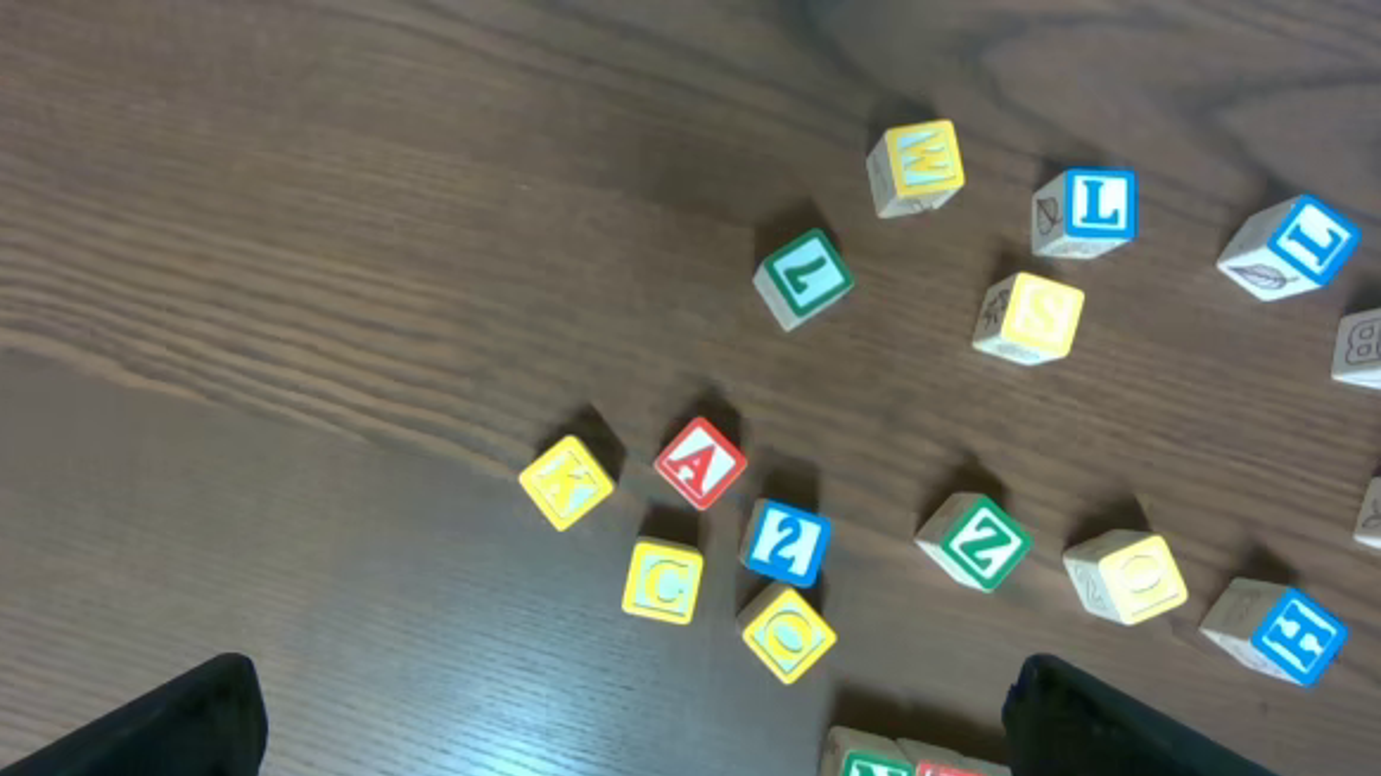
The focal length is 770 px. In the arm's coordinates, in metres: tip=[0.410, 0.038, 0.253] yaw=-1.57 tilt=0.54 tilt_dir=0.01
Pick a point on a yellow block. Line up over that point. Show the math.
Yellow block: at (665, 565)
Going straight down, the gripper lands at: (626, 550)
Gap right in the picture ≈ 0.017 m
Gap up in the picture ≈ -0.004 m
Picture right, in the arm's axes = (cos(yaw), sin(yaw)) = (cos(-1.57), sin(-1.57)) = (0.001, -1.000)
Picture up, in the arm's axes = (-sin(yaw), cos(yaw)) = (1.000, 0.001)
Move = gap right · picture right + gap up · picture up = 0.017 · (0.001, -1.000) + (-0.004) · (1.000, 0.001) = (-0.004, -0.017) m
Goal = tip + move = (0.410, 0.038) + (-0.004, -0.017) = (0.406, 0.021) m
Distance to move = √((-0.004)² + (-0.017)²) = 0.017 m
Lined up before moving (within 0.02 m)? 0.017 < 0.02, so yes
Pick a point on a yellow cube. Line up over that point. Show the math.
Yellow cube: at (565, 482)
Going straight down, the gripper lands at: (626, 550)
Gap right in the picture ≈ -0.026 m
Gap up in the picture ≈ 0.030 m
Picture right, in the arm's axes = (cos(yaw), sin(yaw)) = (cos(-1.57), sin(-1.57)) = (0.001, -1.000)
Picture up, in the arm's axes = (-sin(yaw), cos(yaw)) = (1.000, 0.001)
Move = gap right · picture right + gap up · picture up = -0.026 · (0.001, -1.000) + 0.030 · (1.000, 0.001) = (0.030, 0.026) m
Goal = tip + move = (0.410, 0.038) + (0.030, 0.026) = (0.440, 0.064) m
Distance to move = √(0.030² + 0.026²) = 0.040 m
Lined up before moving (within 0.02 m)? 0.040 ≥ 0.02, so no
